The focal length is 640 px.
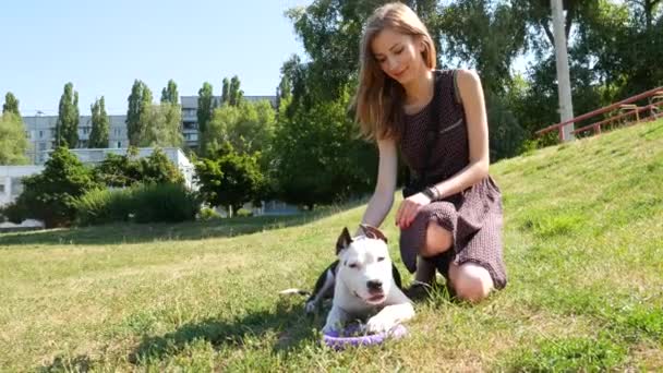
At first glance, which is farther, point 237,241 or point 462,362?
point 237,241

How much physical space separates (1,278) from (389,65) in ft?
28.3

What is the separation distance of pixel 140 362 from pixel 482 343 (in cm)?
171

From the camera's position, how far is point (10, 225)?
49.9 metres

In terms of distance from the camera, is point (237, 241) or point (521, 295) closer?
point (521, 295)

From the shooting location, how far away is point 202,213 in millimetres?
31016

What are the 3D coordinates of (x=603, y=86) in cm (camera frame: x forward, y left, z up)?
(3162, -1337, 490)

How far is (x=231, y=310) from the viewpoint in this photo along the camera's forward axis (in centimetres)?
439

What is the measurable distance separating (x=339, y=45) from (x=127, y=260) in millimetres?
15328

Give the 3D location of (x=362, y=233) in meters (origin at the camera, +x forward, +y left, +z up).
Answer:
(3.58, -0.17, -0.26)

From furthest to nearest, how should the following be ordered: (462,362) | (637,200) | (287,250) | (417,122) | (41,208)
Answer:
(41,208) > (287,250) > (637,200) > (417,122) > (462,362)

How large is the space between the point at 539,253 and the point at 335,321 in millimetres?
2547

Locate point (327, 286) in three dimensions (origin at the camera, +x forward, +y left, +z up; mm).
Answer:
(4074, 24, -632)

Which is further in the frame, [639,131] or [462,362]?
[639,131]

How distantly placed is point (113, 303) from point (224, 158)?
3354cm

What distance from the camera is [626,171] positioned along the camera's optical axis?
369 inches

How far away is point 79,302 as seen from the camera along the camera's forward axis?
20.8 feet

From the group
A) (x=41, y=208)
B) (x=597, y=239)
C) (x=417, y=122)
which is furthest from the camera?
(x=41, y=208)

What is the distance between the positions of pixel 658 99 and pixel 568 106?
4777mm

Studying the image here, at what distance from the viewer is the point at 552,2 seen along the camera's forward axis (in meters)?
22.0

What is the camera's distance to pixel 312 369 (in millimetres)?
2752

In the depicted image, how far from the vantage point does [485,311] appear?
3.34 m

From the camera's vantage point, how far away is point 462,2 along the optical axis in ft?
81.6
